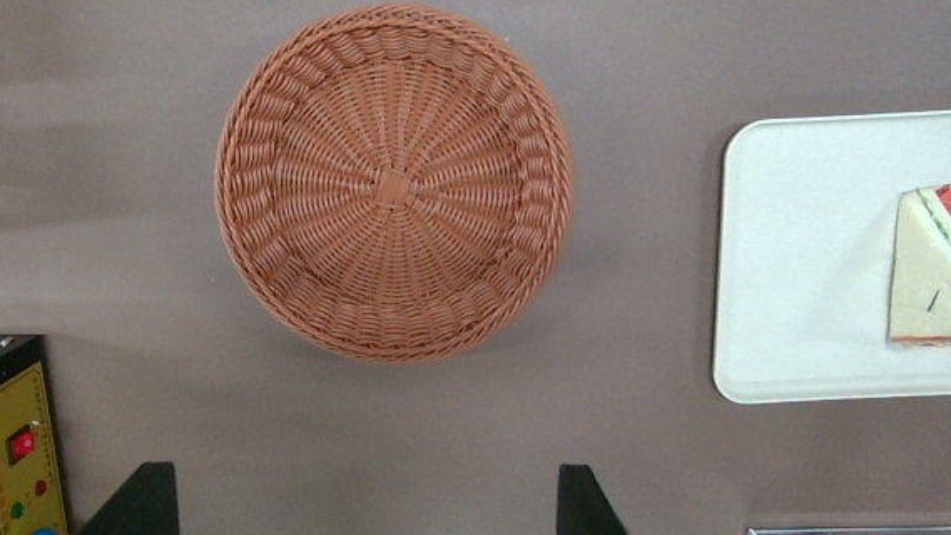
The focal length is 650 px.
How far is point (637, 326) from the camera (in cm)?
61.0
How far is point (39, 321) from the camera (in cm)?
61.9
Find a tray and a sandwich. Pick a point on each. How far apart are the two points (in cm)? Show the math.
Tray: at (801, 256), depth ≈ 59.0 cm
Sandwich: at (921, 273), depth ≈ 58.4 cm
Difference in the image plane ≈ 10.7 cm
Depth difference = 59.0 − 58.4 = 0.6 cm
Total distance = √(difference in the image plane² + depth difference²) = √(10.7² + 0.6²) = 10.7 cm
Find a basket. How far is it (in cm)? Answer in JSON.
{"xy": [391, 183], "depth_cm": 57.1}
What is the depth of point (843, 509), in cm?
64.9
